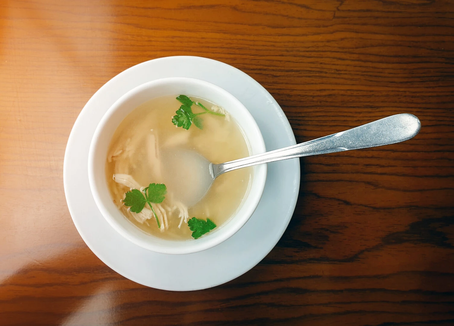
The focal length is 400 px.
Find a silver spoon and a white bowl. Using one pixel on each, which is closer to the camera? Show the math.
Silver spoon: at (310, 147), depth ≈ 24.0 cm
White bowl: at (124, 111), depth ≈ 26.6 cm
Compare the depths: 24.0 < 26.6
Answer: silver spoon
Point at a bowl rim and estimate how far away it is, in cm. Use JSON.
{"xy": [221, 230], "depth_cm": 25.6}
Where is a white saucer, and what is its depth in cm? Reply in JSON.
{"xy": [212, 258], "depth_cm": 28.3}
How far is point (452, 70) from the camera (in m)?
0.33
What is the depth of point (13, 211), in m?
0.30
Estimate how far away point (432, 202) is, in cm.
31.9
